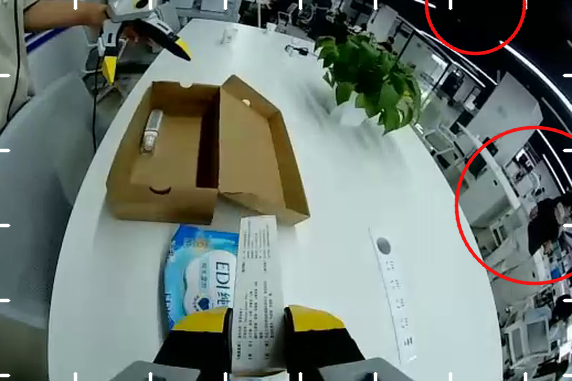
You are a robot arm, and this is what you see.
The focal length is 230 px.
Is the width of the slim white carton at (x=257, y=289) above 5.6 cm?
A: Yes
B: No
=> B
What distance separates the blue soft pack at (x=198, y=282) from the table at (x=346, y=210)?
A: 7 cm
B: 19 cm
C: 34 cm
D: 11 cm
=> C
